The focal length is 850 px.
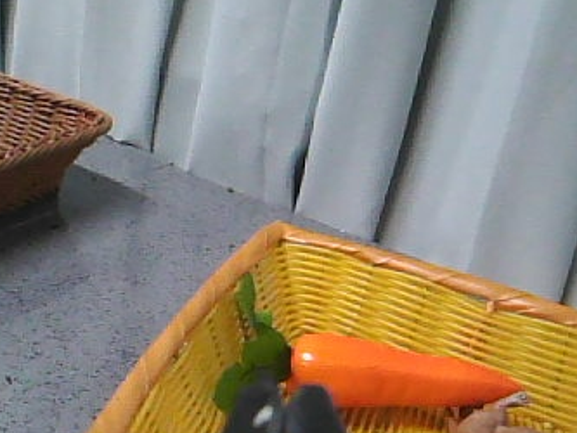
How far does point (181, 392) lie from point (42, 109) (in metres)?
0.364

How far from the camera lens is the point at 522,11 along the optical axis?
0.645 m

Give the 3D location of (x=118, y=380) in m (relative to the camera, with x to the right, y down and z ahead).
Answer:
(-0.097, 0.094, 0.485)

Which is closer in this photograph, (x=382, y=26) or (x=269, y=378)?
(x=269, y=378)

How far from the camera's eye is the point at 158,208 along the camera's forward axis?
0.710 meters

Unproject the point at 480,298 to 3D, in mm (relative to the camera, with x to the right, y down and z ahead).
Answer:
(120, 52, 532)

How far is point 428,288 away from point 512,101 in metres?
0.201

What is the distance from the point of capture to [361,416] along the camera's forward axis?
49.0 cm

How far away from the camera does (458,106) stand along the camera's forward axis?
0.703 metres

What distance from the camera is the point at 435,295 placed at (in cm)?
54.0

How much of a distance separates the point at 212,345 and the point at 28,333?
0.419 ft

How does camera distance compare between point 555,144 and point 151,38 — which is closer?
point 555,144

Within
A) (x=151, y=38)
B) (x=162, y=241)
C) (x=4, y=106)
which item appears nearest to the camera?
(x=162, y=241)

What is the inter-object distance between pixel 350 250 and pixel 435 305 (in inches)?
2.57

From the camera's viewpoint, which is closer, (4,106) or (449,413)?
(449,413)

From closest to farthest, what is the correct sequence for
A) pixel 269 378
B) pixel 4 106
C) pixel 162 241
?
pixel 269 378
pixel 162 241
pixel 4 106

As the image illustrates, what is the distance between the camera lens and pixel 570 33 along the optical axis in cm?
63.5

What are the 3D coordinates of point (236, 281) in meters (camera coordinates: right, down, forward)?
(-0.030, 0.038, 0.491)

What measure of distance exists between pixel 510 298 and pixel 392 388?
0.344ft

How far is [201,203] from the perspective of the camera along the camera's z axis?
74.1cm

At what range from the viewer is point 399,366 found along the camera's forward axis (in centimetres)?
48.0

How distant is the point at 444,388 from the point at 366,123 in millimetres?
295

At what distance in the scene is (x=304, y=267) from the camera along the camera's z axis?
0.561 m
